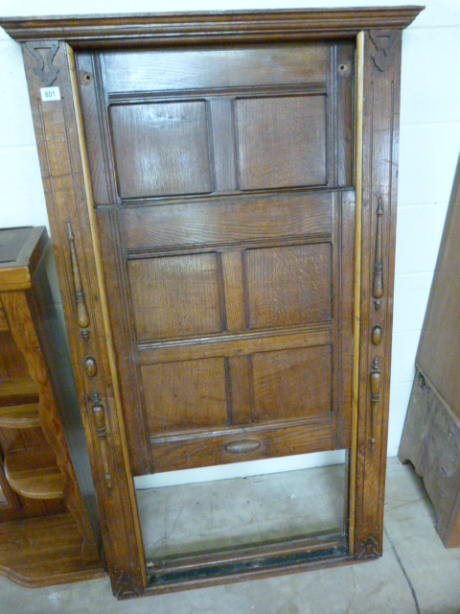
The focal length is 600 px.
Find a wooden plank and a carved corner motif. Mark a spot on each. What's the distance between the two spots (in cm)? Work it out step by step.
Wooden plank: pixel (216, 69), depth ≈ 171.8 cm
Carved corner motif: pixel (41, 59), depth ≈ 160.4 cm
Offset in the image plane ≈ 46.5 cm
Depth offset = 171.8 − 160.4 = 11.4 cm
Distance = √(offset in the image plane² + depth offset²) = √(46.5² + 11.4²) = 47.9 cm
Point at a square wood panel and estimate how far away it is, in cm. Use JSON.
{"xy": [161, 149], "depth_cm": 175.9}
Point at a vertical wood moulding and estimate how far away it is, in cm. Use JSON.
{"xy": [103, 306], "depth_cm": 181.7}
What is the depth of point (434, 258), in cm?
233.5
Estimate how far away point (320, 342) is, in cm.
198.6
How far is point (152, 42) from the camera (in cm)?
164.6
